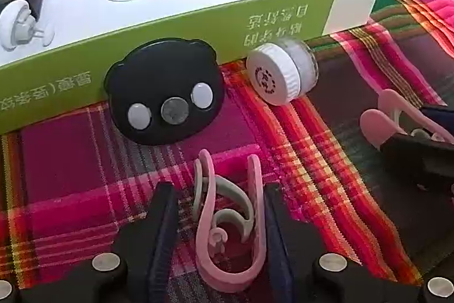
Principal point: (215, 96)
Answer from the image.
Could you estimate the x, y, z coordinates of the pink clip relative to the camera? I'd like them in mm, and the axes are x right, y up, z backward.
(3, -45, -119)
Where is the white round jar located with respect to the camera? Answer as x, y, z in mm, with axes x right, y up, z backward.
(25, 12, -141)
